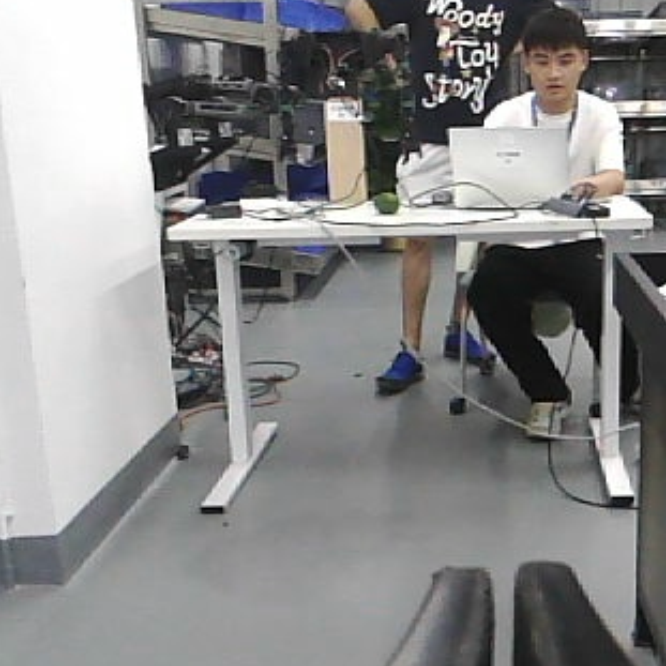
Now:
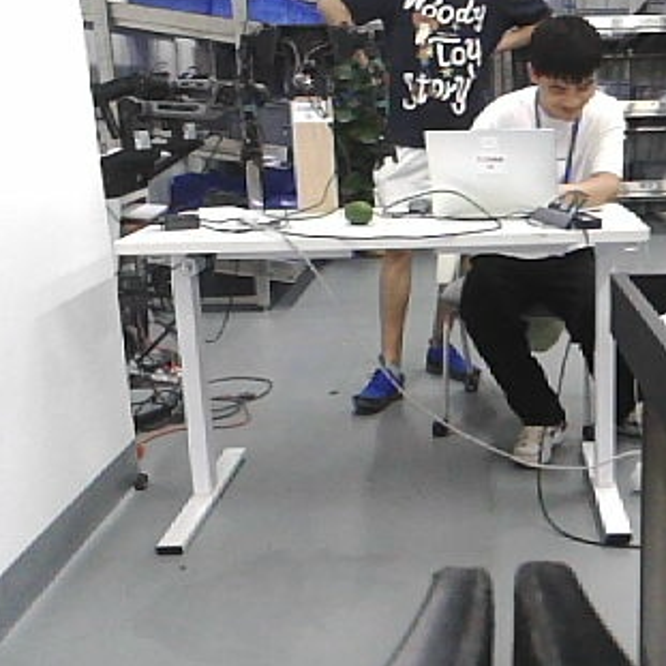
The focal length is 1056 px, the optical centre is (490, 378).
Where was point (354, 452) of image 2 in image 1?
[378, 427]
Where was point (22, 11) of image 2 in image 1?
[86, 18]
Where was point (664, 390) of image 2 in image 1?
[657, 347]
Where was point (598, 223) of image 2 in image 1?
[606, 212]
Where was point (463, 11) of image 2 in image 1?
[483, 16]
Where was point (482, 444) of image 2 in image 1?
[497, 415]
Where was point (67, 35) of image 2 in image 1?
[120, 36]
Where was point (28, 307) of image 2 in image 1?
[90, 286]
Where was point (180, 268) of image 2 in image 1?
[224, 254]
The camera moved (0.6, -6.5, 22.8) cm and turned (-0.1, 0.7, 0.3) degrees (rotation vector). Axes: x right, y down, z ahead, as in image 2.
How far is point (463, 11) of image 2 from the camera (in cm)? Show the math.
Same point in image 1: (483, 16)
Lens distortion: small
With the camera's turn undone = (483, 16) rotated by (0.1, -0.7, -0.3) degrees = (468, 14)
Shift in x = 468 − 463 = 5 px, too small to triangulate
Depth ≈ 339.8 cm
